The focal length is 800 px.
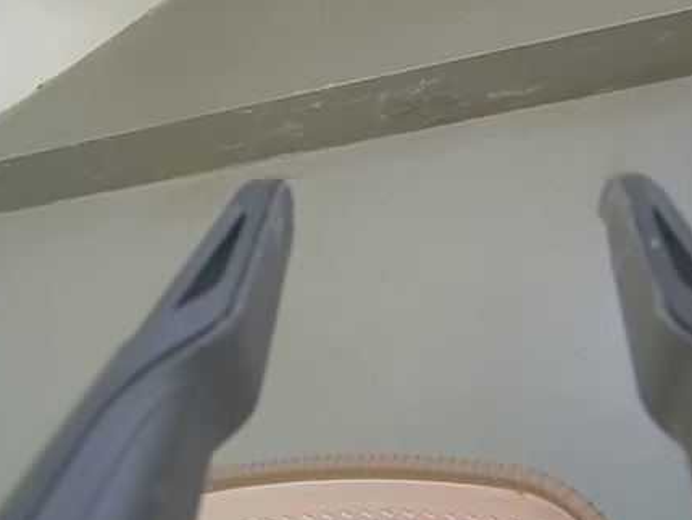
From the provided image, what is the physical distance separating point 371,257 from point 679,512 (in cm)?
30.7

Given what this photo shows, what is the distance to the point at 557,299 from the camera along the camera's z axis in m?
0.574

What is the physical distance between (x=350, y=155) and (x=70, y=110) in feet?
1.080

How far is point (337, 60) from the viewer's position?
726 mm

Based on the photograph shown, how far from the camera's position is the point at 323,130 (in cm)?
75.3

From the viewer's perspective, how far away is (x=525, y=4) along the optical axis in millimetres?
663

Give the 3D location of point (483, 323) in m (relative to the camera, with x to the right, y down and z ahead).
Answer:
(0.102, 0.047, 0.590)

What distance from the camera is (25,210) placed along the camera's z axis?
91.7 cm

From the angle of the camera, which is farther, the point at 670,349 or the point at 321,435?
the point at 321,435

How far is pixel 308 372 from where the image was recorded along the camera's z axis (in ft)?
2.075

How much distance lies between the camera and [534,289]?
586 millimetres

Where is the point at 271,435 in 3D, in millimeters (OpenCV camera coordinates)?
(-53, 127, 614)

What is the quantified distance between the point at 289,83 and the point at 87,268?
276 millimetres

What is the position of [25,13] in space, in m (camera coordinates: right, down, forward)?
(-0.353, -0.270, 0.868)

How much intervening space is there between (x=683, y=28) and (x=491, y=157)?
0.191 metres

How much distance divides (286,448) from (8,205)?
0.507 m

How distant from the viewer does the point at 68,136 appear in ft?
2.742

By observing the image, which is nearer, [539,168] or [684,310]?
[684,310]

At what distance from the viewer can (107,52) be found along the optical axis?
3.002 ft

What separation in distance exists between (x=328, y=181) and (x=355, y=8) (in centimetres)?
18.1
